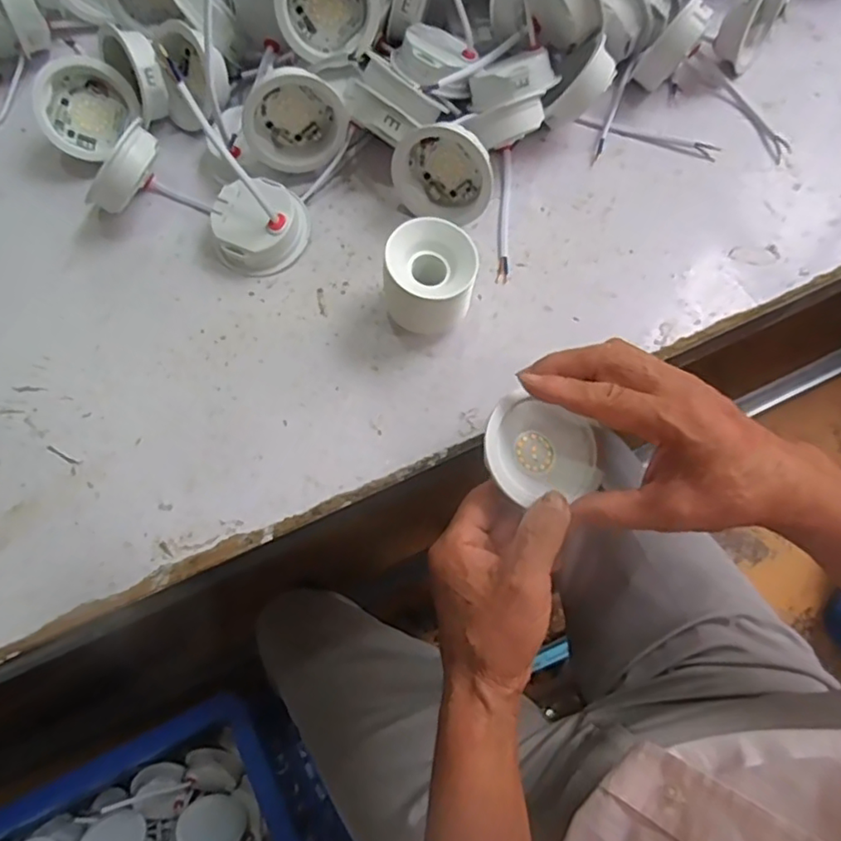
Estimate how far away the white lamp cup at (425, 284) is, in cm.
39.2
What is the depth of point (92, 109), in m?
0.451
